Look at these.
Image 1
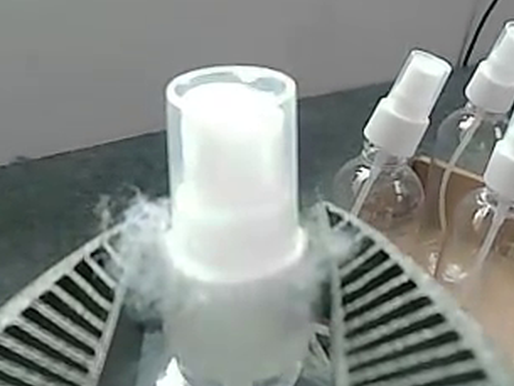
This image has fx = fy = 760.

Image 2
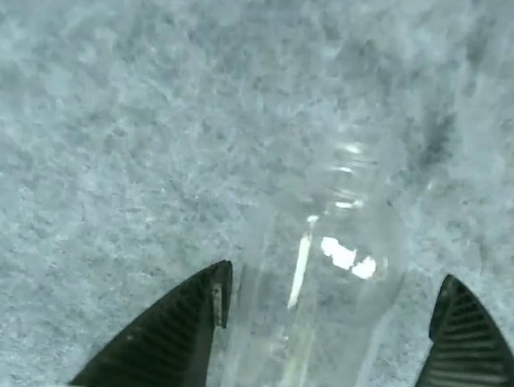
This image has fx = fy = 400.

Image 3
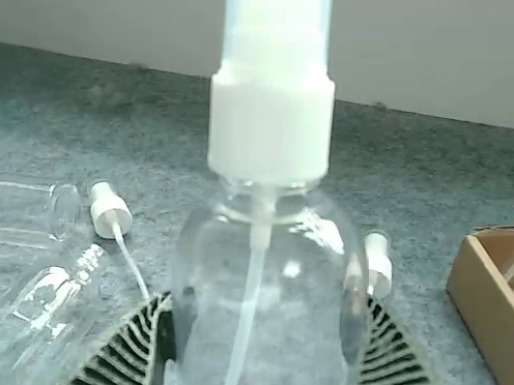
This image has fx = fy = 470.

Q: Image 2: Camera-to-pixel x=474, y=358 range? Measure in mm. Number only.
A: 84
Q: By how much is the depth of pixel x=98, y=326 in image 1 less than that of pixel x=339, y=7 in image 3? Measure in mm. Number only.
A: 300
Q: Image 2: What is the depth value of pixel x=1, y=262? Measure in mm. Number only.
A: 137
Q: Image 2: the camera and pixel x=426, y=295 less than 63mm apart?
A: nope
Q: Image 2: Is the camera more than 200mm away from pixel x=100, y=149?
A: nope
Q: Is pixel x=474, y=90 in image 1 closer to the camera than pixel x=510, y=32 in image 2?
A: nope
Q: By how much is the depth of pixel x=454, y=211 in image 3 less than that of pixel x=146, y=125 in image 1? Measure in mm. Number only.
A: 219
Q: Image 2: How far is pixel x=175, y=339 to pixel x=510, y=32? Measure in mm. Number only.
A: 111
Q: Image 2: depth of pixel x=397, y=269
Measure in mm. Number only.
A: 130
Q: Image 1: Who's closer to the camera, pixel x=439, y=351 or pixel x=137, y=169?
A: pixel x=439, y=351
